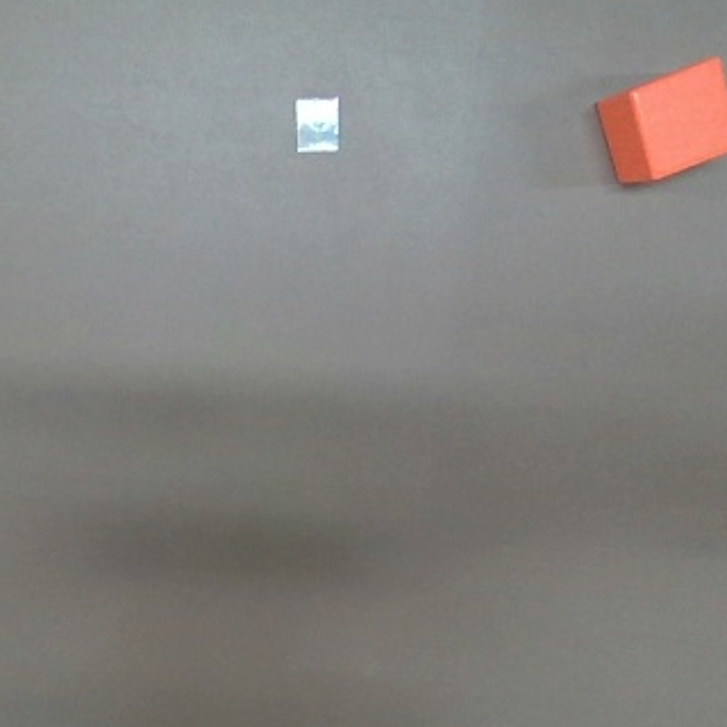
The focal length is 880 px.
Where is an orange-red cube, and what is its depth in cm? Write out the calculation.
Location: (675, 123)
Opposite edges: (654, 81), (687, 166)
Size in the image = sqrt((687 - 654)**2 + (166 - 81)**2) = 91 px
Physical size ~ 4.8 cm
Depth = focal length * physical size / size in the image = 880 * 4.8 / 91 = 46.4 cm
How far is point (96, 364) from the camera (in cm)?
54.2
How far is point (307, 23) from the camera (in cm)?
49.2
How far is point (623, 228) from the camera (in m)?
0.516
